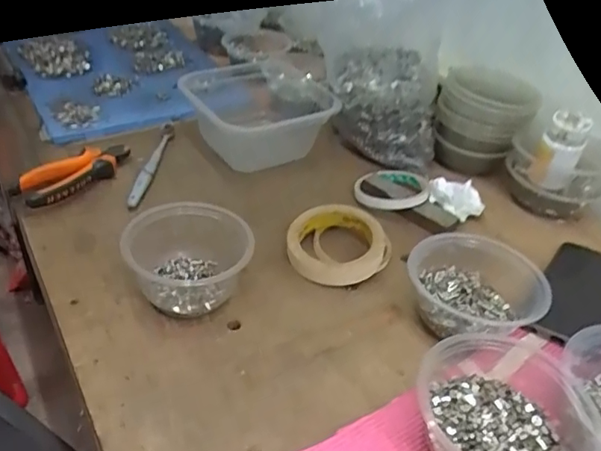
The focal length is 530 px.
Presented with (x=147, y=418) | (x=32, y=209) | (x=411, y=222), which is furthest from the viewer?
(x=411, y=222)

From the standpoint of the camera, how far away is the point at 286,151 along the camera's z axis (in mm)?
710

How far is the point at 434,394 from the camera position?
1.313ft

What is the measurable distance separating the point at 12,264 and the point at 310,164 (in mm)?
1114

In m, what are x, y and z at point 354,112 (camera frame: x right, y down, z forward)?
(0.069, -0.147, 0.701)

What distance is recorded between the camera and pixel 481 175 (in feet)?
2.34

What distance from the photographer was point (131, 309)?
479 millimetres

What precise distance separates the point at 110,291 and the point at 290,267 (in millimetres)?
179

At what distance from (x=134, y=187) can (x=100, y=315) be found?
17.9 centimetres

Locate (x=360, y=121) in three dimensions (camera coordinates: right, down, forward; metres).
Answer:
(0.077, -0.136, 0.702)

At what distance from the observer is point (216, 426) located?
40.0 cm

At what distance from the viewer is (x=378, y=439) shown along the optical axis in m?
0.40

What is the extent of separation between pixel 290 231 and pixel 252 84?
0.35m

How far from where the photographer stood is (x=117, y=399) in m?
0.41

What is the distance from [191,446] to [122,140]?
1.388ft

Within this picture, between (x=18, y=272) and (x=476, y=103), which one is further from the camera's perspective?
(x=18, y=272)

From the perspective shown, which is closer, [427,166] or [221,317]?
[221,317]

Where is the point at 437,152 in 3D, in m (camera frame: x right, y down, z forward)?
(0.179, -0.096, 0.714)

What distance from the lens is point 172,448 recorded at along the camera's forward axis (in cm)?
38.4

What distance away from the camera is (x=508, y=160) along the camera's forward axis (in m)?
0.68

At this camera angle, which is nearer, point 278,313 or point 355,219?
point 278,313

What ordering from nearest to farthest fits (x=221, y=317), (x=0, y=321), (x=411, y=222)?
1. (x=221, y=317)
2. (x=411, y=222)
3. (x=0, y=321)

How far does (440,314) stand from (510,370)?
0.07 metres
